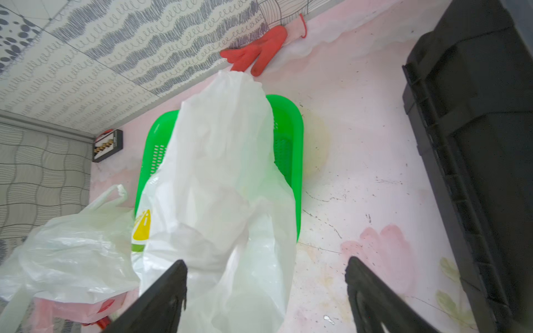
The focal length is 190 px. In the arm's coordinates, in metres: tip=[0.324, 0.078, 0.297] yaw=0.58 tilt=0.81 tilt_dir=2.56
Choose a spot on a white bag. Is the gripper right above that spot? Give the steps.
White bag: pixel (71, 262)
Where the gripper would land: (323, 232)
Offset right in the picture ≈ -0.405 m
Offset up in the picture ≈ -0.053 m
Picture right, in the arm's axes = (cos(yaw), sin(yaw)) = (cos(0.58), sin(0.58)) = (0.836, 0.548)
Picture up, in the arm's axes = (-sin(yaw), cos(yaw)) = (-0.548, 0.836)
Move = offset right × picture right + offset up × picture up = -0.405 × (0.836, 0.548) + (-0.053) × (-0.548, 0.836) = (-0.310, -0.266) m
New position = tip + move = (0.324, 0.078) + (-0.310, -0.266) = (0.014, -0.188) m
Distance to move = √((-0.310)² + (-0.266)²) = 0.408 m
Lined up (within 0.02 m)? 0.408 ≥ 0.02, so no
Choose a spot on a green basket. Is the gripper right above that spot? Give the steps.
Green basket: pixel (287, 117)
Where the gripper would land: (323, 232)
Offset right in the picture ≈ -0.037 m
Offset up in the picture ≈ 0.180 m
Picture right, in the arm's axes = (cos(yaw), sin(yaw)) = (cos(0.58), sin(0.58)) = (0.836, 0.548)
Picture up, in the arm's axes = (-sin(yaw), cos(yaw)) = (-0.548, 0.836)
Move = offset right × picture right + offset up × picture up = -0.037 × (0.836, 0.548) + 0.180 × (-0.548, 0.836) = (-0.130, 0.130) m
New position = tip + move = (0.324, 0.078) + (-0.130, 0.130) = (0.194, 0.208) m
Distance to move = √((-0.130)² + 0.130²) = 0.184 m
Lined up (within 0.02 m)? 0.184 ≥ 0.02, so no
